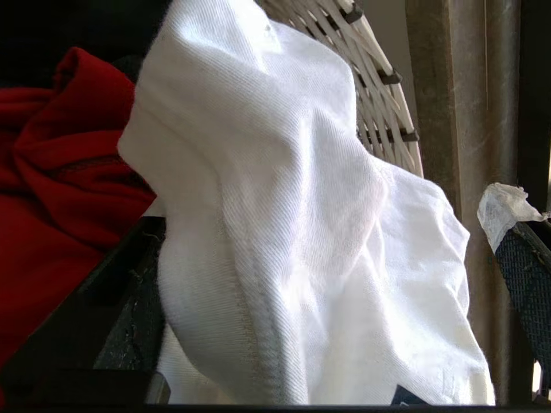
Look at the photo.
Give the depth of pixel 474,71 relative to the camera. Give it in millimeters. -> About 360 millimeters.
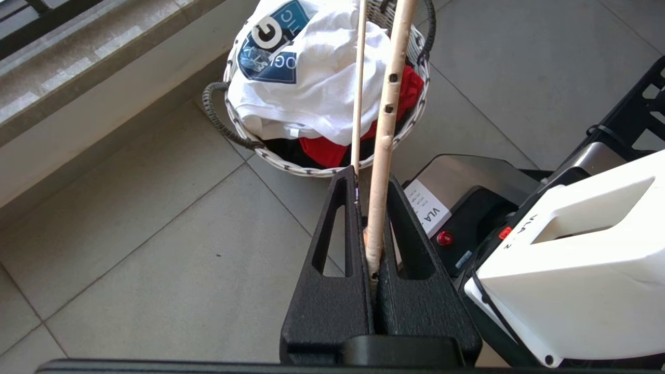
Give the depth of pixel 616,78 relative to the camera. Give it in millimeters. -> About 1070 millimeters.
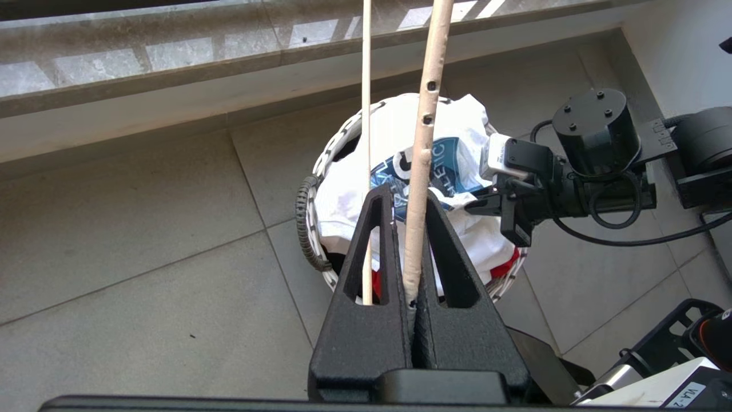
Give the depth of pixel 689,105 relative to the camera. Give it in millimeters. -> About 1224 millimeters.
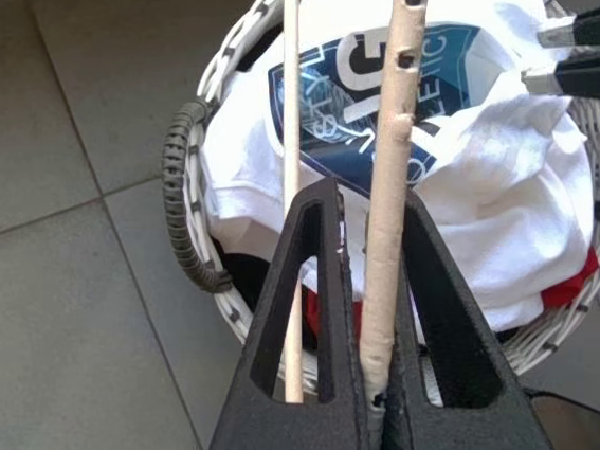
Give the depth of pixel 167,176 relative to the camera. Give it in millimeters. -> About 404 millimeters.
